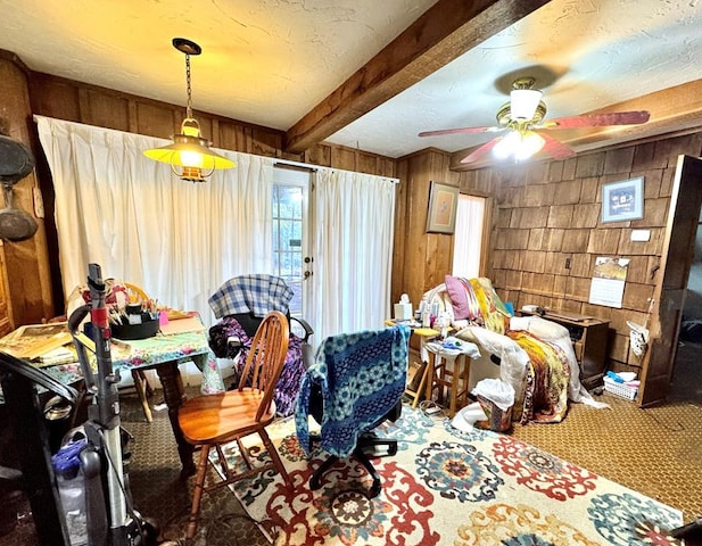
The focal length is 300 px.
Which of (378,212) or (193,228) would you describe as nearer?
(193,228)

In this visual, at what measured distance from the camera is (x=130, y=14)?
1438mm

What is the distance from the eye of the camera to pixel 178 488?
162cm

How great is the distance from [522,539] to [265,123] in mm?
3343

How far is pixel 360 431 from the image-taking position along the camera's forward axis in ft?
5.09

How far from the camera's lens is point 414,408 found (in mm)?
2429

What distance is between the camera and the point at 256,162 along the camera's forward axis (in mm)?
2749

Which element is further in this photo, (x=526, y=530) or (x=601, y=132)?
(x=601, y=132)

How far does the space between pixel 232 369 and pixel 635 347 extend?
3.67 meters

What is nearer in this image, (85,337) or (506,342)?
(85,337)

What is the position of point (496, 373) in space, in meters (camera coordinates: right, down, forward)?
(1.12, 0.78, 2.34)

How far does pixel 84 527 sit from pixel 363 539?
1.13m

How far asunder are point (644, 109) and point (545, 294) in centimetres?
193

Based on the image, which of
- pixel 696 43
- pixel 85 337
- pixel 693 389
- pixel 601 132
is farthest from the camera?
pixel 693 389

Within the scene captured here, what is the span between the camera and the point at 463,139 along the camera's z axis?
122 inches

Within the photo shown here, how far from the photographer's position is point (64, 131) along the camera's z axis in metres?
2.01

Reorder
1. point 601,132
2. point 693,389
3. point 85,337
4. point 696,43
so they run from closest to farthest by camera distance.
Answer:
1. point 85,337
2. point 696,43
3. point 601,132
4. point 693,389

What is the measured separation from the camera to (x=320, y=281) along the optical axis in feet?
10.8

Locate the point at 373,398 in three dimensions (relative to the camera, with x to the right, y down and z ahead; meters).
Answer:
(0.12, 0.65, 1.58)

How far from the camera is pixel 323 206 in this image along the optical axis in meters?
3.20

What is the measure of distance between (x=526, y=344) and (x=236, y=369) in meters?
2.34

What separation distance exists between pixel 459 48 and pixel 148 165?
89.1 inches

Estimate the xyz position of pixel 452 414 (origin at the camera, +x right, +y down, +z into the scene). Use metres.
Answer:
(0.77, 1.07, 2.29)
